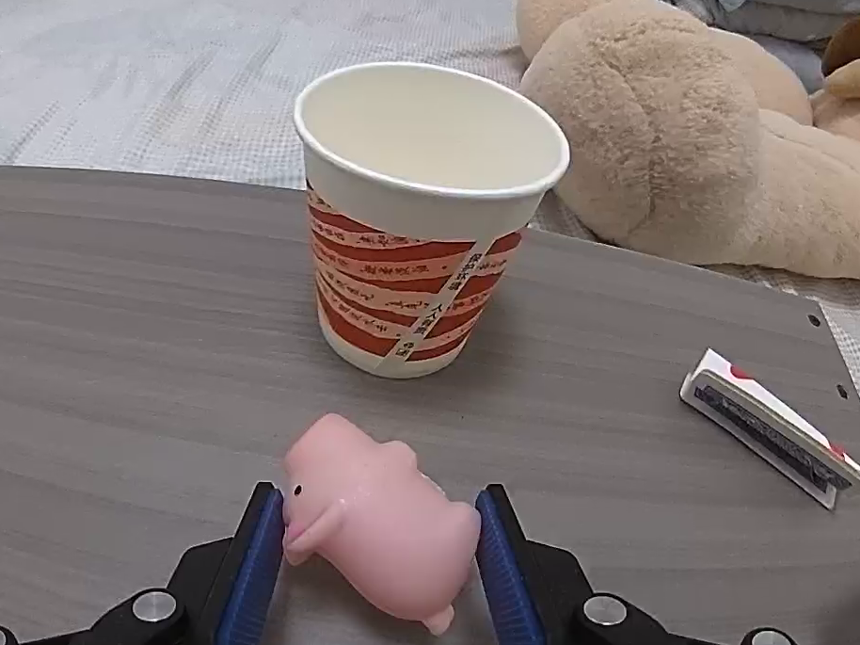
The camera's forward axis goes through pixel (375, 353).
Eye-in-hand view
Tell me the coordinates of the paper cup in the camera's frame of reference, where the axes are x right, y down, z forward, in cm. (1.5, -5.7, 17.0)
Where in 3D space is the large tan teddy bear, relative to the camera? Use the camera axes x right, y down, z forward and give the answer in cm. (24.1, -11.2, 31.2)
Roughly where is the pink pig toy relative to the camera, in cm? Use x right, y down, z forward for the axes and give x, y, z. (-0.4, 2.8, 10.7)
